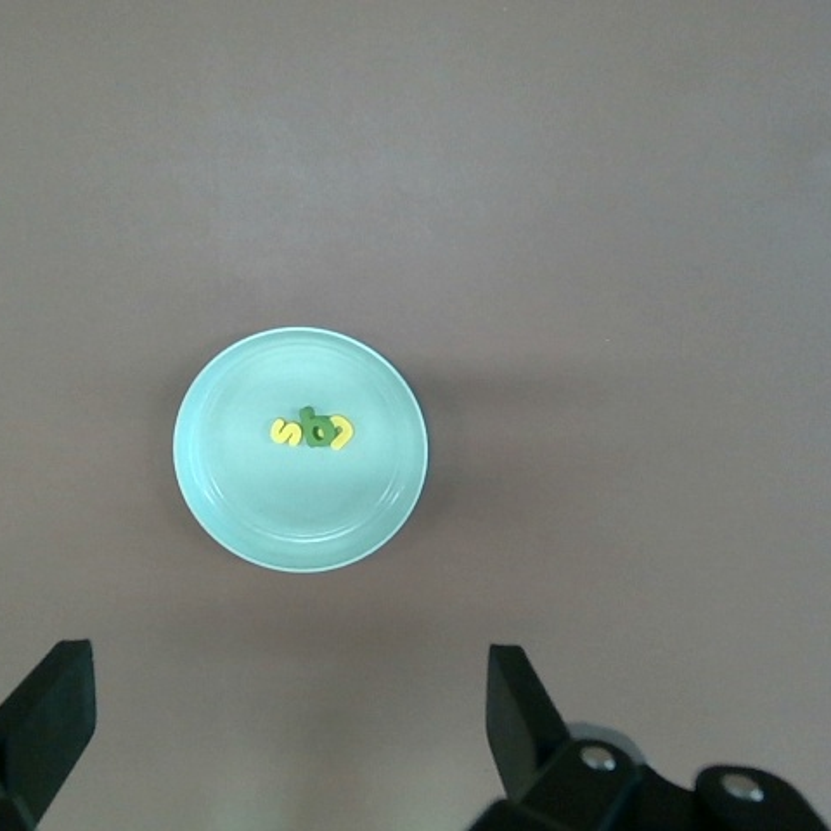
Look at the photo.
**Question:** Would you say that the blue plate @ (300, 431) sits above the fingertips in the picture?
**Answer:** yes

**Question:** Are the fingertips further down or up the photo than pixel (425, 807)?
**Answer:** up

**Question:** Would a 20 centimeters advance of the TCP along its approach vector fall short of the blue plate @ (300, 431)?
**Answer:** yes

